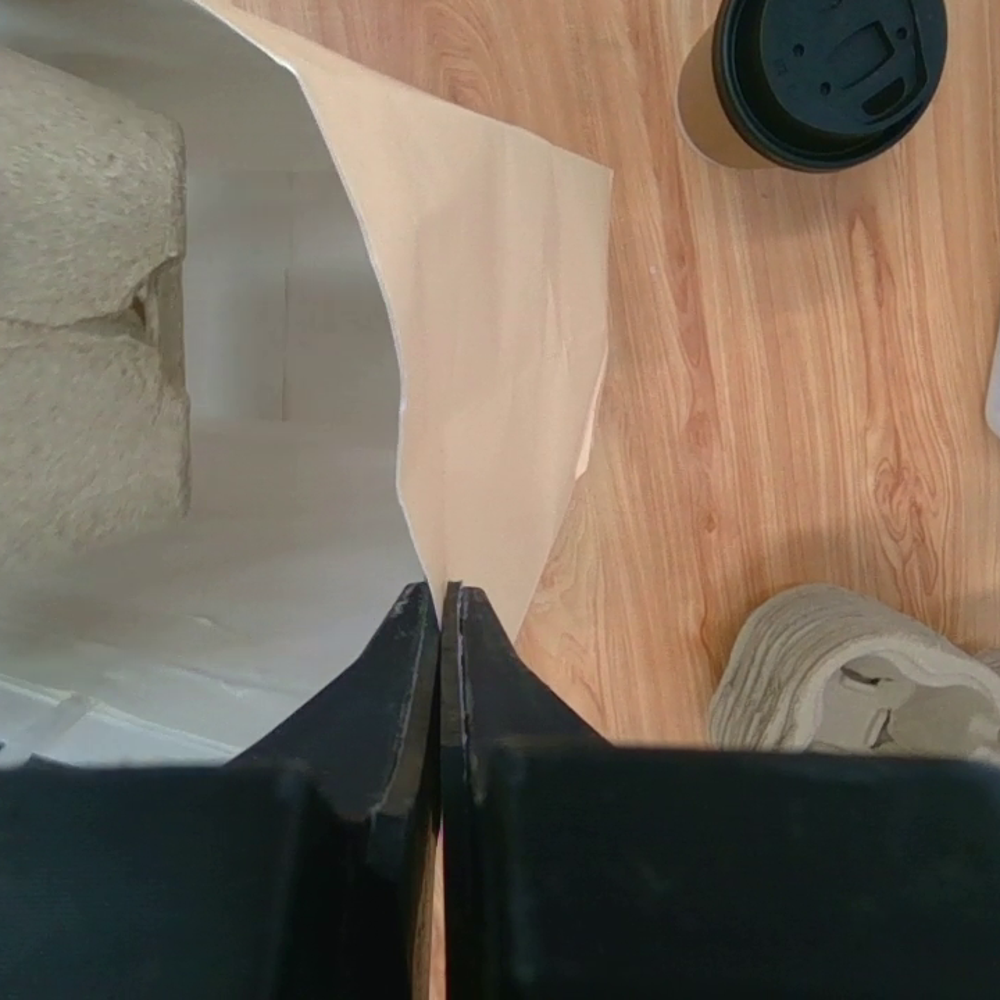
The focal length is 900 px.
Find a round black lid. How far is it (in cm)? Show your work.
Location: (831, 64)
Opposite edges: (718, 84), (938, 84)
Size in the image = 938 - 718 = 220 px
Actual size: about 7.8 cm
Depth = focal length * actual size / size in the image = 900 * 7.8 / 220 = 31.9 cm
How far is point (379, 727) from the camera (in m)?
0.09
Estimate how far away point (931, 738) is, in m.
0.41
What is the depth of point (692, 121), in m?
0.40
